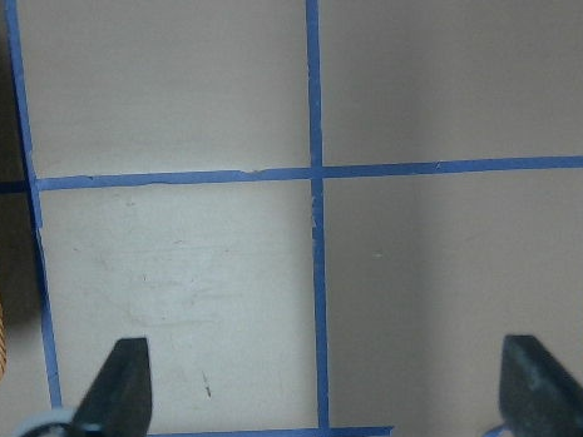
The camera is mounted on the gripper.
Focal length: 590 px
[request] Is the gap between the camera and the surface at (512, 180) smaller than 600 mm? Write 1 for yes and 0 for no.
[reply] 1
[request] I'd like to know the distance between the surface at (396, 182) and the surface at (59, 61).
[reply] 29.2 cm
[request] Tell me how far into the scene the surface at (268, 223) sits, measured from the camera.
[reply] 49.5 cm
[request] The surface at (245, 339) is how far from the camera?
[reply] 51.6 cm
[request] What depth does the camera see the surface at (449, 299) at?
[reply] 51.0 cm
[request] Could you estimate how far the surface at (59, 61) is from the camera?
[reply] 46.7 cm
